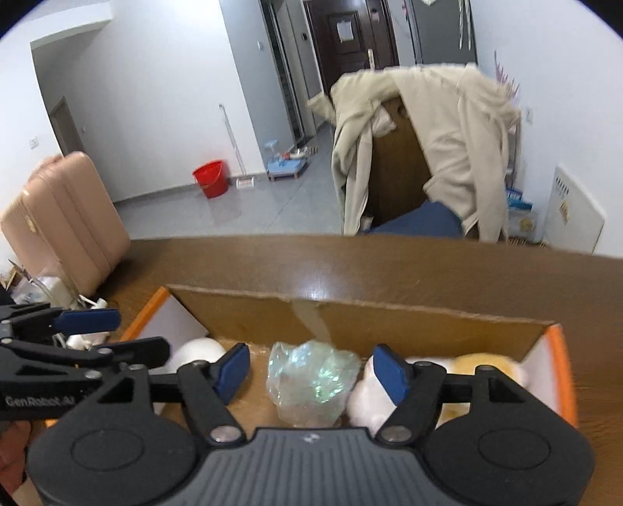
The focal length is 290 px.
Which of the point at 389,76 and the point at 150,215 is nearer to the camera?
the point at 389,76

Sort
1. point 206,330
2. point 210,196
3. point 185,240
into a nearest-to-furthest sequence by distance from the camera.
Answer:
point 206,330
point 185,240
point 210,196

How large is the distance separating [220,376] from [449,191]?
30.01 inches

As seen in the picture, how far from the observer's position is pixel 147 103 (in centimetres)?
219.1

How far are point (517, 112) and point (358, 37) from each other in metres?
3.825

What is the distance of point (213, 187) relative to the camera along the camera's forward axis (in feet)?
8.142

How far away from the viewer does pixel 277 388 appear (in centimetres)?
18.1

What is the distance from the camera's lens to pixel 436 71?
56.8cm

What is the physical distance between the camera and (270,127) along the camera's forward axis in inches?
100.36

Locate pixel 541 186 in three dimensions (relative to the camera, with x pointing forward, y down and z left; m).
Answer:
(0.978, -0.440, -1.051)

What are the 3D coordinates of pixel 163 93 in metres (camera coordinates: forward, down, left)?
(2.089, -1.826, 1.456)

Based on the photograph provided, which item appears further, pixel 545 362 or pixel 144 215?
pixel 144 215

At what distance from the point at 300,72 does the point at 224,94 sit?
1.558 m

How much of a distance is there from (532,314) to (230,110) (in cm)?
264.0

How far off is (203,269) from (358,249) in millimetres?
212

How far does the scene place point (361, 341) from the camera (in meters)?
0.213

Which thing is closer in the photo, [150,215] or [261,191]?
[261,191]

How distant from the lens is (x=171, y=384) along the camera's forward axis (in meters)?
0.079

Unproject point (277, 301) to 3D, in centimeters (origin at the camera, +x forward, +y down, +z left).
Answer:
(21.4, 1.5, 2.6)

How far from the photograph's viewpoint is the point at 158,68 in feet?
6.220

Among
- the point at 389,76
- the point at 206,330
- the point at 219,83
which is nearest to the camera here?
the point at 206,330

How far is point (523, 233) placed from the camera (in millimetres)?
1068

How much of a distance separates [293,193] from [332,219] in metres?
0.576
